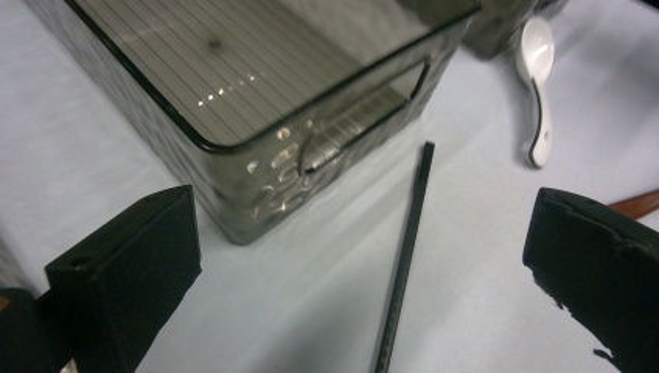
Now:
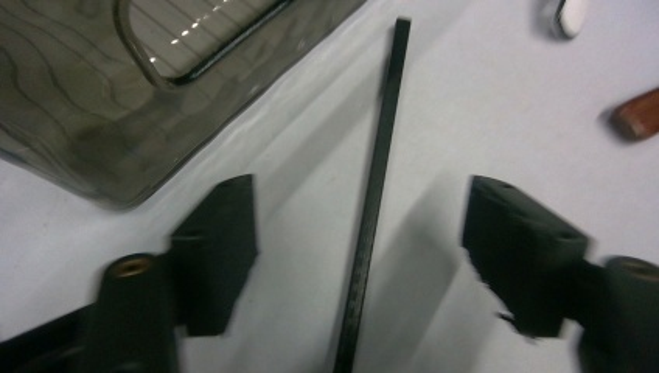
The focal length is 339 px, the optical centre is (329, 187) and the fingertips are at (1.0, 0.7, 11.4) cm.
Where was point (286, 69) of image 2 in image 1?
[352, 165]
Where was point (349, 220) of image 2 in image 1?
[389, 271]
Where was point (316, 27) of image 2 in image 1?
[377, 141]
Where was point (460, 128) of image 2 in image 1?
[464, 219]
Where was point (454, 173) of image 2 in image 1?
[459, 248]
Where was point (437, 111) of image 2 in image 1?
[449, 205]
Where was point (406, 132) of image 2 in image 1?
[428, 217]
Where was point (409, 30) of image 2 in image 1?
[433, 150]
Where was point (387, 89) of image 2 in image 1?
[417, 188]
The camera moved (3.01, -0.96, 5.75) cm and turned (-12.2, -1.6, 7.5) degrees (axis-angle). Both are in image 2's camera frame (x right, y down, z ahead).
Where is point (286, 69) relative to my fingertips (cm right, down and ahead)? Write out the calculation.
Same point in image 1: (352, 165)
Lens distortion: small
Without the rotation = (352, 165) rotated by (12.2, 1.6, -7.5) degrees = (355, 87)
Parallax in x = 355 − 286 = 69 px
Pixels from centre = 355 − 329 = 26 px
Depth = (focal length × move right − pixels from centre × move ahead) / parallax = (339 × 3.01 − 26 × 5.75) / 69 = (1020.39 − 149.5) / 69 = 870.89 / 69 = 12.6 cm
Right of the camera = (x − centre x) × depth / focal length = (286 − 329) × 12.6 / 339 = -1.6 cm
Down from the camera = (y − centre y) × depth / focal length = (69 − 187) × 12.6 / 339 = -4.4 cm
Offset = (right, down, depth) − fingertips = (-1.6, -4.4, 12.6) − (1.0, 0.7, 11.4) = (-2.6, -5.1, 1.2) cm
Would the fingertips close on that exact spot? no
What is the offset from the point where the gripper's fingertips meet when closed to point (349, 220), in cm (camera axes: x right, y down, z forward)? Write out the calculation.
Same point in image 1: (389, 271)
Lens distortion: small
Without the rotation = (389, 271) rotated by (12.2, 1.6, -7.5) degrees = (403, 189)
Parallax in x = 403 − 349 = 54 px
Pixels from centre = 403 − 329 = 74 px
Depth = (focal length × move right − pixels from centre × move ahead) / parallax = (339 × 3.01 − 74 × 5.75) / 54 = (1020.39 − 425.5) / 54 = 594.89 / 54 = 11.0 cm
Right of the camera = (x − centre x) × depth / focal length = (349 − 329) × 11.0 / 339 = 0.6 cm
Down from the camera = (y − centre y) × depth / focal length = (220 − 187) × 11.0 / 339 = 1.1 cm
Offset = (right, down, depth) − fingertips = (0.6, 1.1, 11.0) − (1.0, 0.7, 11.4) = (-0.4, 0.4, -0.4) cm
Would the fingertips close on that exact spot? yes
